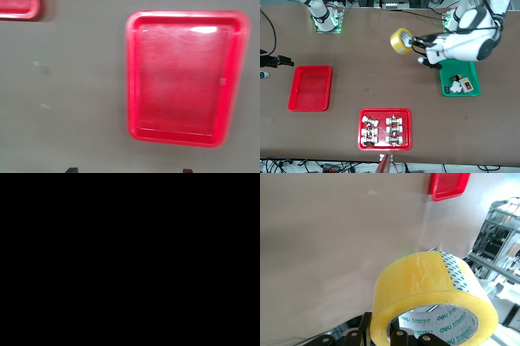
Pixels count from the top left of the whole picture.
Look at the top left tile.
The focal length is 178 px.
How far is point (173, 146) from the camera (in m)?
0.534
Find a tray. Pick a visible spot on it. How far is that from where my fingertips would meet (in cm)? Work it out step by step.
Where the fingertips would meet: pixel (132, 172), depth ≈ 16.4 cm
Tray: pixel (186, 78), depth ≈ 45.8 cm
Forward = object depth − fingertip depth = 45.8 − 16.4 = 29.4 cm
Right of the fingertips ≈ 12.1 cm
Down from the fingertips ≈ -13.8 cm
Distance = √(forward² + right² + down²) = √(29.4² + 12.1² + (-13.8)²) = 34.7 cm
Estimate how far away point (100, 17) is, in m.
0.441
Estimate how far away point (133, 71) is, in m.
0.453
